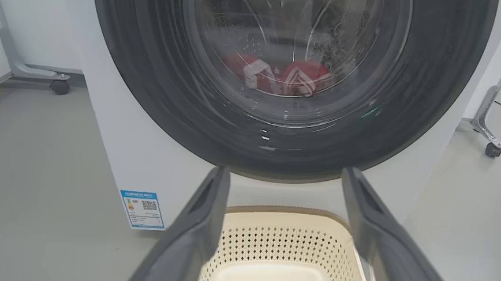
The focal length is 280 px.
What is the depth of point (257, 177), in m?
0.45
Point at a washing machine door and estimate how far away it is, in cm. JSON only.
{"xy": [453, 42], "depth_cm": 34.1}
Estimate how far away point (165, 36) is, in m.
0.35
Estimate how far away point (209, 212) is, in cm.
8.3
